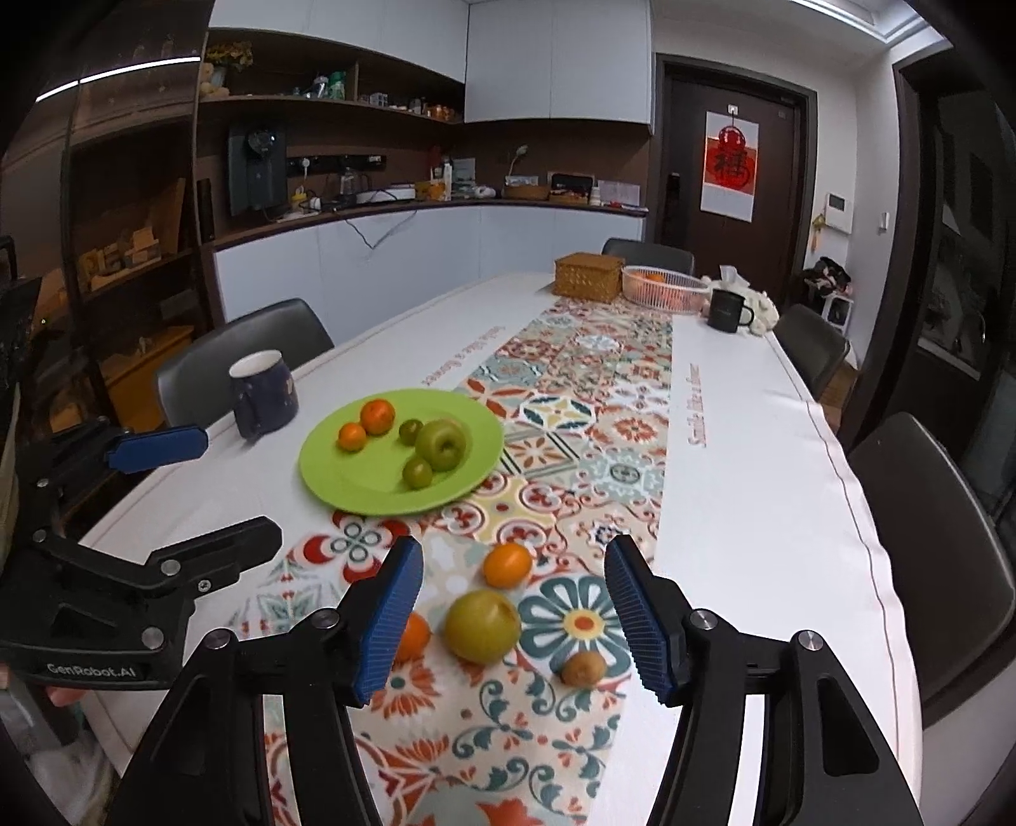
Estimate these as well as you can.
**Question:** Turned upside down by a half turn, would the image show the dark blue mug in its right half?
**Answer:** Yes.

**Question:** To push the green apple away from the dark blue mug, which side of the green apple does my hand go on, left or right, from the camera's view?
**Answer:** Left.

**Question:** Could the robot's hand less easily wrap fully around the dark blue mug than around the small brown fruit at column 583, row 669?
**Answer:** Yes.

